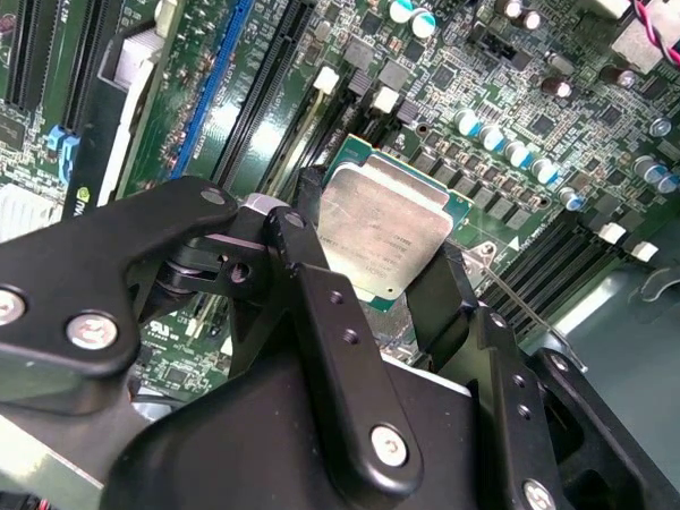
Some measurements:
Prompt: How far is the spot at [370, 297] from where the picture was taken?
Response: 16.0 centimeters.

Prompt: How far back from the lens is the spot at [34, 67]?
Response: 16.4 centimeters.

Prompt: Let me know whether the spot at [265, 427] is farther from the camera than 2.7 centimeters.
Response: Yes.

